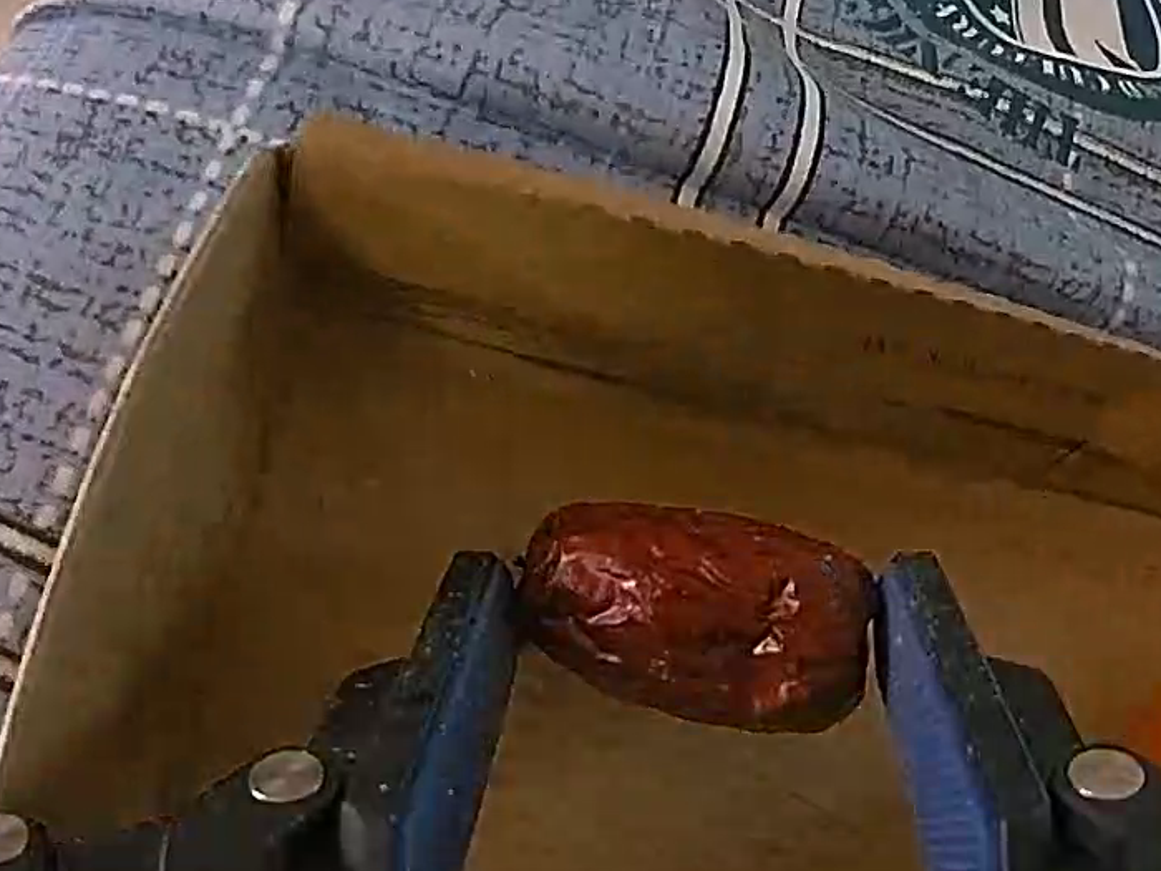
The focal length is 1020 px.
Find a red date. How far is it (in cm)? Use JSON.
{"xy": [733, 621], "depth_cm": 11.3}
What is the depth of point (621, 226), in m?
0.12
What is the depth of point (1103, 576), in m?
0.16
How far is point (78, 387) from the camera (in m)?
0.12
